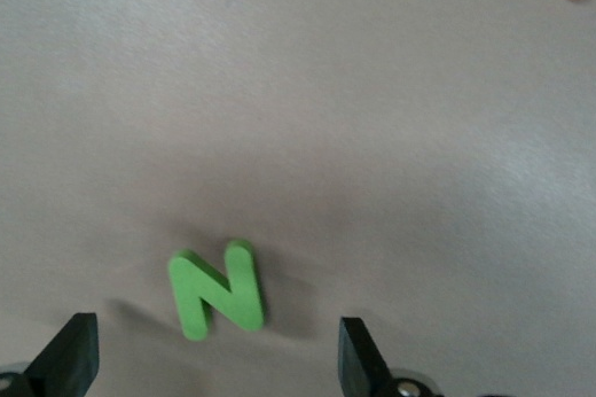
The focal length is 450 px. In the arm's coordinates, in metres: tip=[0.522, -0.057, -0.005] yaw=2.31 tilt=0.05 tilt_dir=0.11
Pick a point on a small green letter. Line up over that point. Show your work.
Small green letter: pixel (201, 287)
Where the gripper would land: (219, 338)
Offset right in the image ≈ -0.005 m
Offset up in the image ≈ 0.022 m
Image right, in the arm's axes = (cos(yaw), sin(yaw)) = (cos(2.31), sin(2.31)) = (-0.674, 0.739)
Image up, in the arm's axes = (-sin(yaw), cos(yaw)) = (-0.739, -0.674)
Move = offset right × image right + offset up × image up = -0.005 × (-0.674, 0.739) + 0.022 × (-0.739, -0.674) = (-0.013, -0.019) m
New position = tip + move = (0.522, -0.057) + (-0.013, -0.019) = (0.509, -0.076) m
Length of the move = √((-0.013)² + (-0.019)²) = 0.023 m
Already lined up (within 0.02 m)? 0.023 ≥ 0.02, so no
